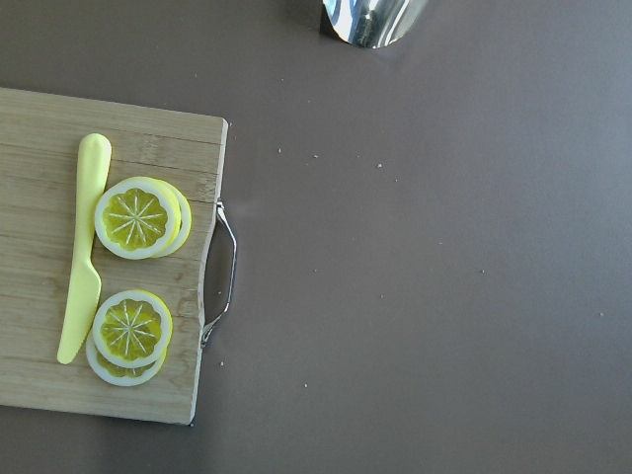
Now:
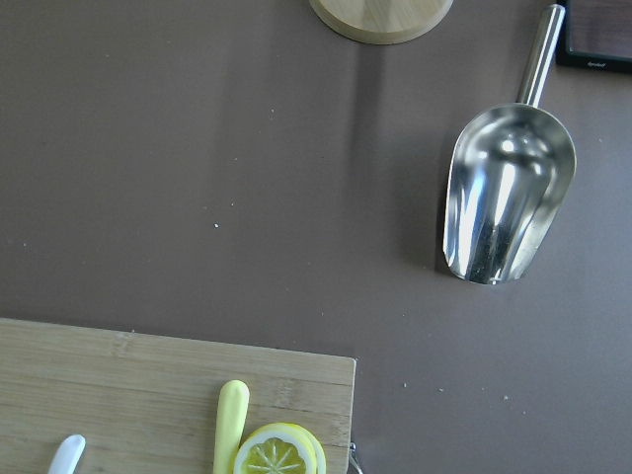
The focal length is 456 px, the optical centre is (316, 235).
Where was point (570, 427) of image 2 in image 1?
[440, 194]
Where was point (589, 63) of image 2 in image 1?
out of view
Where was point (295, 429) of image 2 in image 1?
[159, 182]
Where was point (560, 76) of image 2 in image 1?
out of view
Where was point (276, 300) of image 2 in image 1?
[145, 59]
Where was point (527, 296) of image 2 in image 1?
[415, 64]
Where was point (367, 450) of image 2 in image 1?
[239, 212]
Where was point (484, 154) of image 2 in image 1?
out of view
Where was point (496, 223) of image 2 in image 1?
out of view
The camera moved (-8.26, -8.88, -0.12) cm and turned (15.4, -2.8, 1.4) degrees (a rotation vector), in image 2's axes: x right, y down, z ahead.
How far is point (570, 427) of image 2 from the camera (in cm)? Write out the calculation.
In image 1: (440, 194)
Lens distortion: small
Corrected for the turn = (440, 194) rotated by (-15.4, 2.8, -1.4) degrees = (466, 314)
Disparity in y = 314 − 427 = -113 px
Pixels from centre = 314 − 235 = 79 px
Depth = (focal length × move down − pixels from centre × move ahead) / disparity = (456 × (-8.88) − 79 × (-0.12)) / (-113) = (-4049.28 − (-9.48)) / (-113) = -4039.8 / (-113) = 35.8 cm
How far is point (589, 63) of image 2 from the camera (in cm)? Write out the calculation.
In image 1: out of view, so can't triangulate
Depth by eye ≈ 42.2 cm
